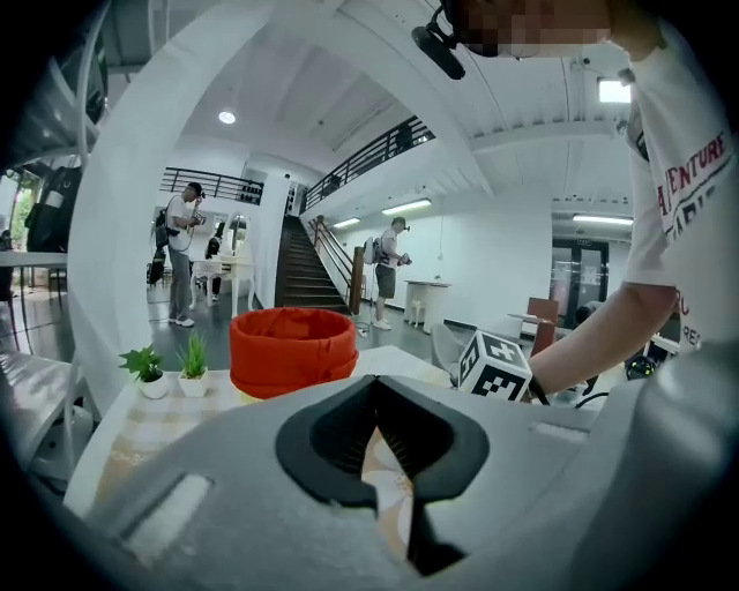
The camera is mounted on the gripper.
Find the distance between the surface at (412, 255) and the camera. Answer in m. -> 3.64 metres.
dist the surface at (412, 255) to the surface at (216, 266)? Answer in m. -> 3.42 metres.
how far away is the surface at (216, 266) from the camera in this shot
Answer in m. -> 1.74 metres.
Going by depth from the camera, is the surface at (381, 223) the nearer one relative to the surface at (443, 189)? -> Nope.
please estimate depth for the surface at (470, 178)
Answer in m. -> 2.40 metres.
